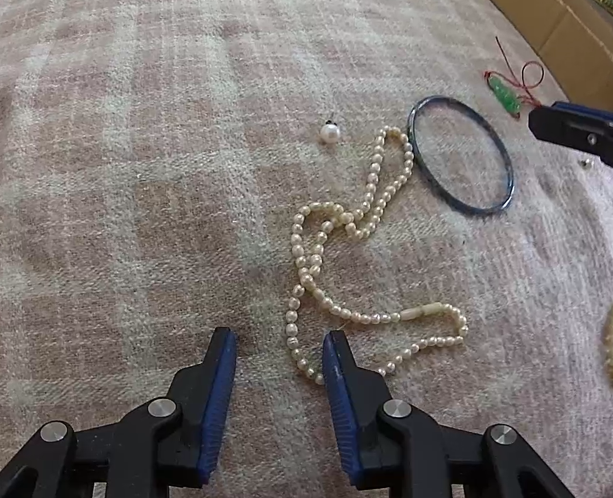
Pick the nearer of point (x=134, y=380) and point (x=327, y=156).
A. point (x=327, y=156)
B. point (x=134, y=380)
=> B.
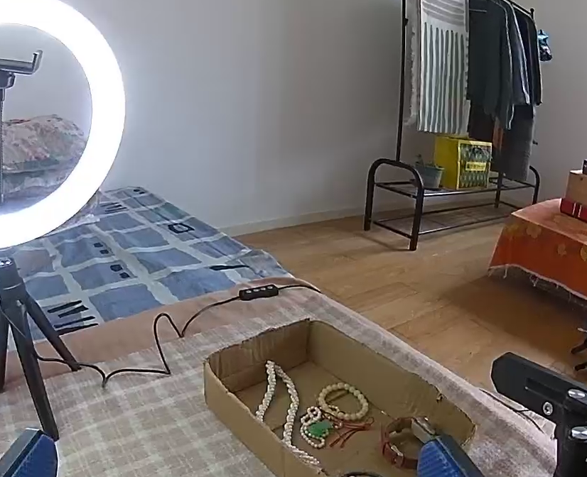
Pick the nearer of point (x=24, y=230) and point (x=575, y=116).
A. point (x=24, y=230)
B. point (x=575, y=116)
=> A.
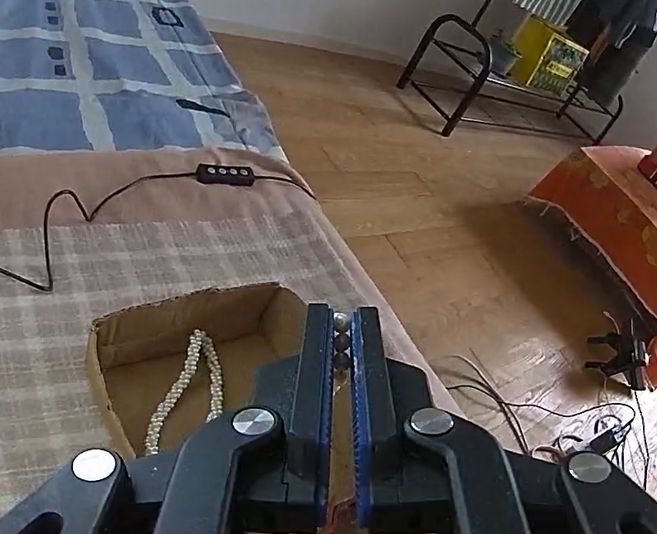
Pick the nearer of point (x=578, y=35) and point (x=472, y=326).
A. point (x=472, y=326)
B. point (x=578, y=35)
=> A.
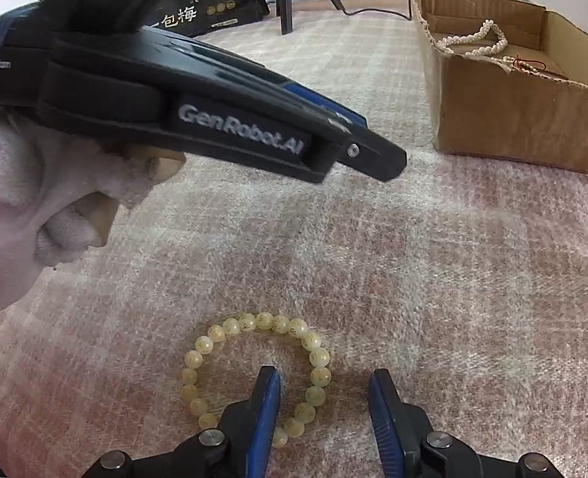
Pick the nearer of point (x=487, y=473) and point (x=323, y=1).
A. point (x=487, y=473)
B. point (x=323, y=1)
=> A.
